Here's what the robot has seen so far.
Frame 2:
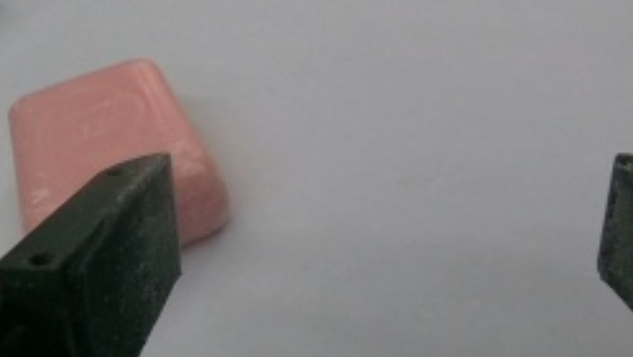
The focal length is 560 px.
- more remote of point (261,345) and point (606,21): point (606,21)
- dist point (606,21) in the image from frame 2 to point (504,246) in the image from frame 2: 131 millimeters
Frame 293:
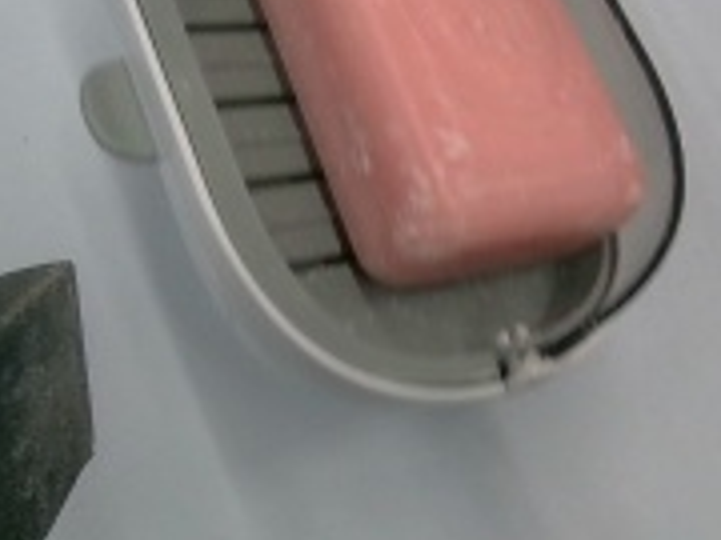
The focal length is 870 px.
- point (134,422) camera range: 182 millimeters
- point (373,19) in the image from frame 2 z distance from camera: 251 millimeters
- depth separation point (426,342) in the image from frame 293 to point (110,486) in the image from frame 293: 38 millimeters
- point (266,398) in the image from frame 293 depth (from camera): 184 millimeters
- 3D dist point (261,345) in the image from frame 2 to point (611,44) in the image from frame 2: 173 millimeters
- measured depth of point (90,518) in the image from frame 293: 176 millimeters
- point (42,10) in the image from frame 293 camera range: 212 millimeters
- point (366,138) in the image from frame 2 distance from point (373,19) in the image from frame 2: 86 millimeters
